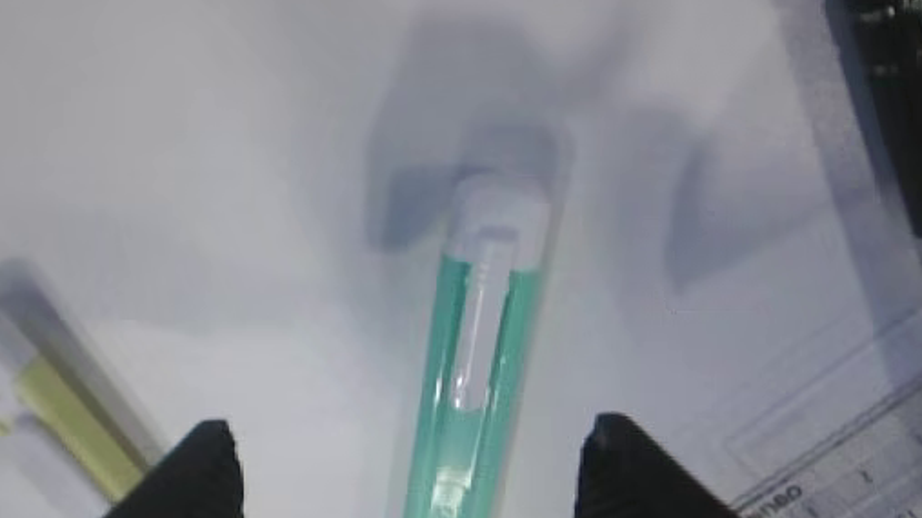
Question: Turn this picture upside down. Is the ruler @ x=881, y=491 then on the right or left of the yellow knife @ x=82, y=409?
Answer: Left.

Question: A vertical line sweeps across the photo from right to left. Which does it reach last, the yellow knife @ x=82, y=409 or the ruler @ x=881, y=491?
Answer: The yellow knife.

